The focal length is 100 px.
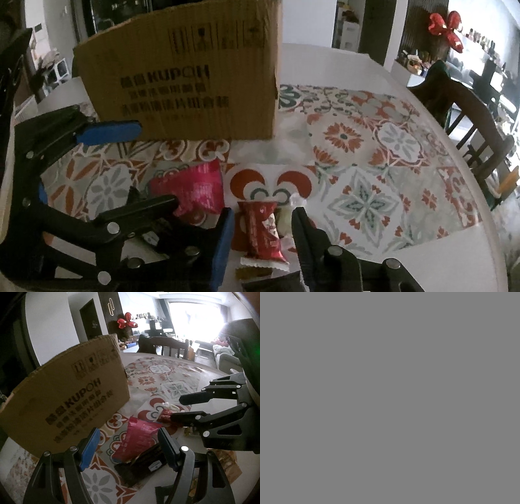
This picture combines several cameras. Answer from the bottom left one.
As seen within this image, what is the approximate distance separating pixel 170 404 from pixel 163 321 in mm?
4683

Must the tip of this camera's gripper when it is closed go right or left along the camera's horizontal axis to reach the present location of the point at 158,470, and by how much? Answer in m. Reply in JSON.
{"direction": "right", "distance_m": 0.042}

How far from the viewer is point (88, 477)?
12.0 cm

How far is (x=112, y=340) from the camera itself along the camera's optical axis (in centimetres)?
13.8

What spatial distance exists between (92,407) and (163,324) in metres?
4.650

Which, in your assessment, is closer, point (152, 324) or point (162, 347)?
point (162, 347)

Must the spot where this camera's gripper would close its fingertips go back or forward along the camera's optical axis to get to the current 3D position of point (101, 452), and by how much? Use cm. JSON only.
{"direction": "forward", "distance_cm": 2.3}

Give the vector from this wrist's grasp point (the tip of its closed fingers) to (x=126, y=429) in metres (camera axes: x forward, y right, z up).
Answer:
(0.051, -0.004, -0.014)

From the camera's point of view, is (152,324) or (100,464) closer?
(100,464)

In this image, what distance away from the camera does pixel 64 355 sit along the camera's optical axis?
9.2 cm

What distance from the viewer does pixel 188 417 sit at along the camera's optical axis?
0.364ft

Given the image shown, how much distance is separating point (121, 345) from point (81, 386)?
2334 millimetres

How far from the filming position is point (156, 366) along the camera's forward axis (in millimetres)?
351

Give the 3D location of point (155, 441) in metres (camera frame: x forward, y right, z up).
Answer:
(0.137, 0.040, -0.057)

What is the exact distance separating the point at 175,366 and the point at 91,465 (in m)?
0.399

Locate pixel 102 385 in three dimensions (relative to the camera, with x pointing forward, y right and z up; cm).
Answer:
(15.8, -4.3, 2.9)

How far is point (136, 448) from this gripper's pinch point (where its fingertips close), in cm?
3.1

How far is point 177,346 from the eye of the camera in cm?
48.5

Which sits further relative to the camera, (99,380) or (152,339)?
(152,339)

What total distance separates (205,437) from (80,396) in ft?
0.524

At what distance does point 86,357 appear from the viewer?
0.117 meters

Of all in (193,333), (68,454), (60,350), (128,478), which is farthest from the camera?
(193,333)

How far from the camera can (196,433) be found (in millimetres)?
133

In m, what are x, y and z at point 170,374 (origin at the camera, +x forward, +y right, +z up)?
(0.292, 0.132, 0.089)

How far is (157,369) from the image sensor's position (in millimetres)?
334

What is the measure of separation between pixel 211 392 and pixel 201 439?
82 millimetres

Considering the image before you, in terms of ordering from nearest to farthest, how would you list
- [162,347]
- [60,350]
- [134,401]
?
[134,401] → [162,347] → [60,350]
